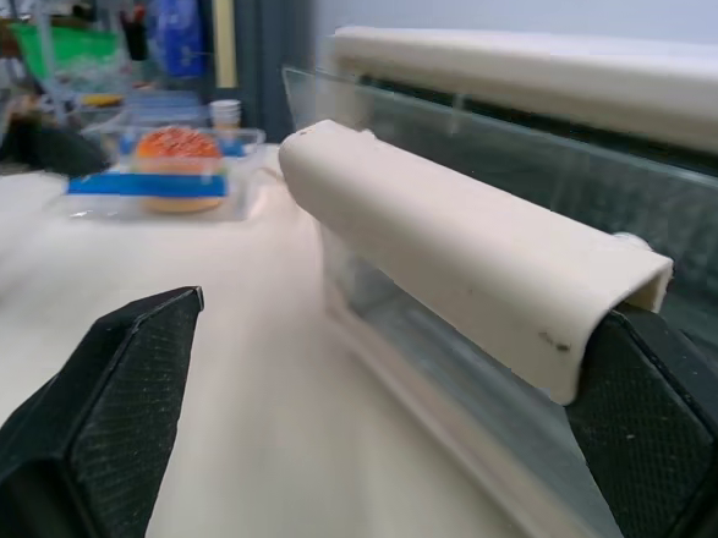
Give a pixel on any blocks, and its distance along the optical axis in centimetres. No blocks in view, so I can't say.
So how far away from us is the spot at pixel (81, 423) in this picture? Reply in plain English. Roughly 5.7 centimetres from the viewpoint.
Which sits closer to the camera, the spot at pixel (29, 157) or the spot at pixel (423, 281), in this frame? Reply in plain English. Pretty sure it's the spot at pixel (423, 281).
Locate a handle and estimate the distance from the camera (centimetres). (465, 252), 9.5 centimetres
